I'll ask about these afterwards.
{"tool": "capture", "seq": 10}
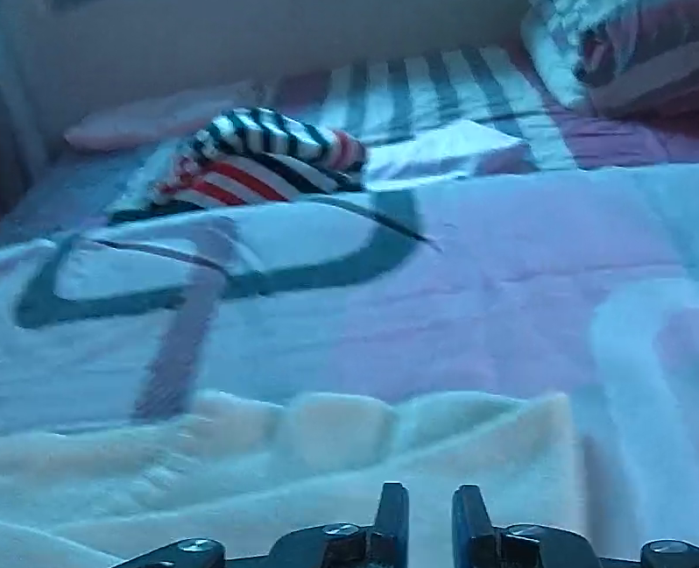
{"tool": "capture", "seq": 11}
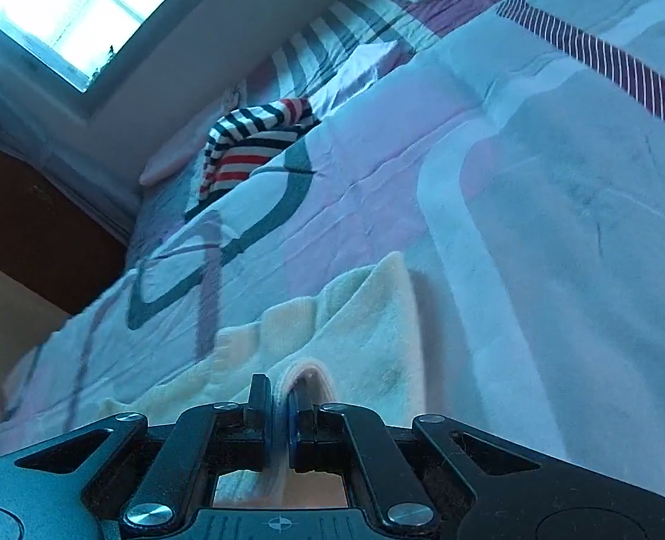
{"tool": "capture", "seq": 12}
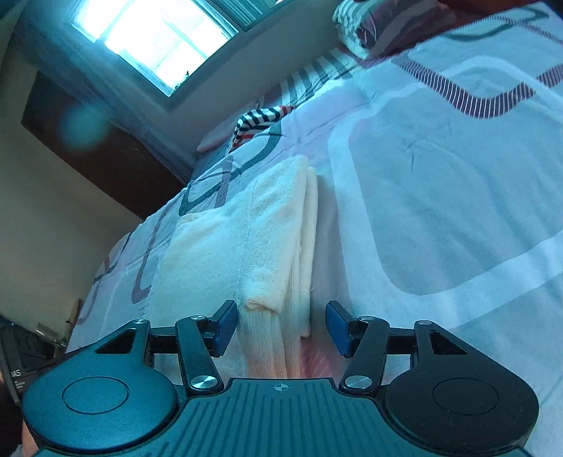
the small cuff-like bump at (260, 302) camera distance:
15.7 cm
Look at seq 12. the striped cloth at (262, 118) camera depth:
84.7 cm
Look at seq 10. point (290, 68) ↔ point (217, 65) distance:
21.4 cm
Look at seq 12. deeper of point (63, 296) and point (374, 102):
Point (63, 296)
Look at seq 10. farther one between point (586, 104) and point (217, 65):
Point (217, 65)
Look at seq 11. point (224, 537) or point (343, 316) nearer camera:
Point (224, 537)
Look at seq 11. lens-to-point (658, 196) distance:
15.5 cm
